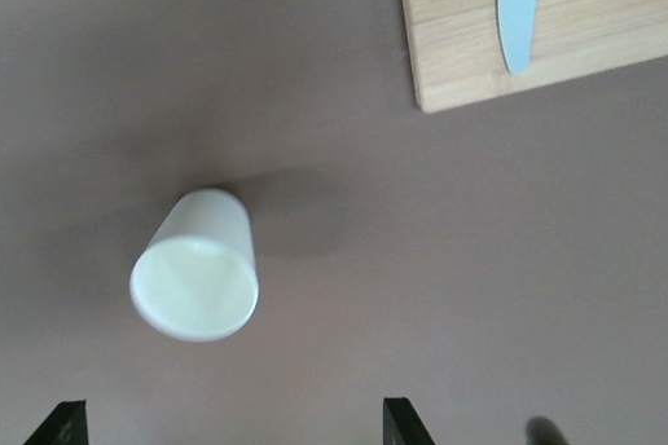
(1) The cup, relative to the gripper: left side or right side?
Solution: left
